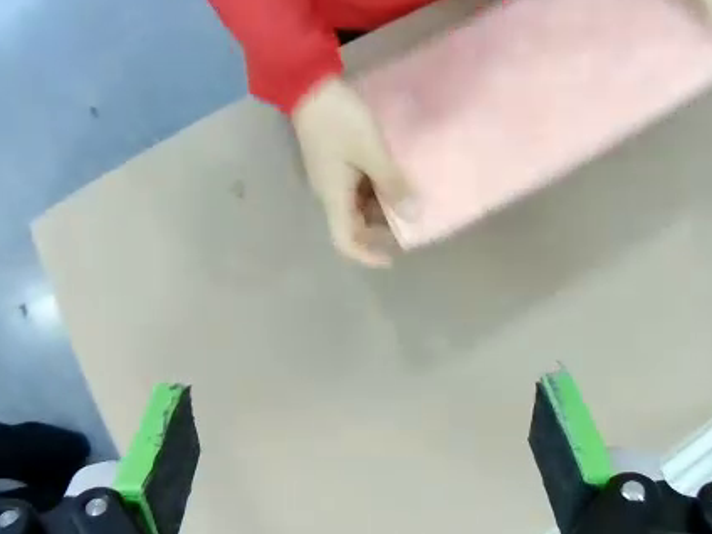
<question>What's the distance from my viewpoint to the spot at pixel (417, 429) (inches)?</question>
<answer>24.4 inches</answer>
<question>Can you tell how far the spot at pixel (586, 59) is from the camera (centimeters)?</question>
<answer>53.0 centimeters</answer>
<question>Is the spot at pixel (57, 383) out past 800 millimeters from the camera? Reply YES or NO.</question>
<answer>YES</answer>
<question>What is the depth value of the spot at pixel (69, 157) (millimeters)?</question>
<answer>1642 millimeters</answer>
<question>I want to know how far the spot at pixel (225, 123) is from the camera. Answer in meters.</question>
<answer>0.690 meters</answer>
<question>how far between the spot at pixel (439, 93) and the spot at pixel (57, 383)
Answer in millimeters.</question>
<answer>1428 millimeters</answer>
